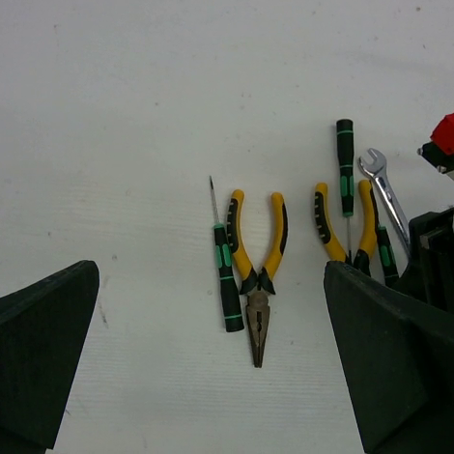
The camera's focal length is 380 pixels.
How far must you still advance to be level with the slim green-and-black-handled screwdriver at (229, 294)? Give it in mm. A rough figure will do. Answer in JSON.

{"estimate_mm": 83}

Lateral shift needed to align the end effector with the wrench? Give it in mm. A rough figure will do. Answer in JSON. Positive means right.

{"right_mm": 159}

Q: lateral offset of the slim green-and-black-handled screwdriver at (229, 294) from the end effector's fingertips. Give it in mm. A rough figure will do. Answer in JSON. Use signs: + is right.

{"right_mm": 10}

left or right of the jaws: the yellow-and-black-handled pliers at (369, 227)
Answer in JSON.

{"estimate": "right"}

